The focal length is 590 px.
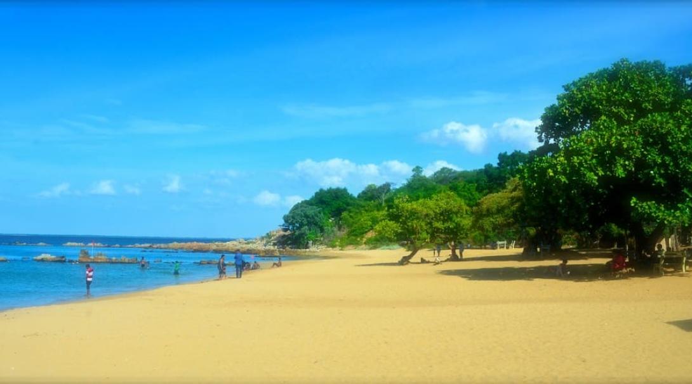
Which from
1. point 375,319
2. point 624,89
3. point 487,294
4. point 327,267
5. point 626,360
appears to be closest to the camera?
point 626,360

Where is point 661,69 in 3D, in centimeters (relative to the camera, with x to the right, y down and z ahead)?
(1306, -509, 2431)

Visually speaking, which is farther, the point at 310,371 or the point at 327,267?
the point at 327,267

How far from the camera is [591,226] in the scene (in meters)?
24.6

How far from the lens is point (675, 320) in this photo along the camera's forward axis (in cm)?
1345

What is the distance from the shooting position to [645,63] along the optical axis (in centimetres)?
2448

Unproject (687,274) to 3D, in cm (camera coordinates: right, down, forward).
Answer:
(1291, 311, 2219)

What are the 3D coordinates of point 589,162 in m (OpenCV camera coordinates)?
(8.62, -1.04, 20.77)

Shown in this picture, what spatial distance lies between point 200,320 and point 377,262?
1209 inches

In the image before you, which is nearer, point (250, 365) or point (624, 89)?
point (250, 365)

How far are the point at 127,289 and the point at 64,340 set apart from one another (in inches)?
735

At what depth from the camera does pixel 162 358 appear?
38.1ft

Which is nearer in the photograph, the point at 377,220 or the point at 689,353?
the point at 689,353

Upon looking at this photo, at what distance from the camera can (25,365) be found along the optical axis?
1140 cm

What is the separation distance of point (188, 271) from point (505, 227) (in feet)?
90.1

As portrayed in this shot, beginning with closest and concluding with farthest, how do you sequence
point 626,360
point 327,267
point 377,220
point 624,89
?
point 626,360 < point 624,89 < point 327,267 < point 377,220

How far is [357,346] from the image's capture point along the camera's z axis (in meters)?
12.2

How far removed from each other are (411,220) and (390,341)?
24881mm

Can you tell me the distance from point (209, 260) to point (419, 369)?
6336 centimetres

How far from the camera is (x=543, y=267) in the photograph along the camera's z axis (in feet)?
96.7

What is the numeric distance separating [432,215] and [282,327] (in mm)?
23853

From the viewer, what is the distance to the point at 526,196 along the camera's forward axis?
25.7 meters

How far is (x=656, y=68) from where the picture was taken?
24.3 meters
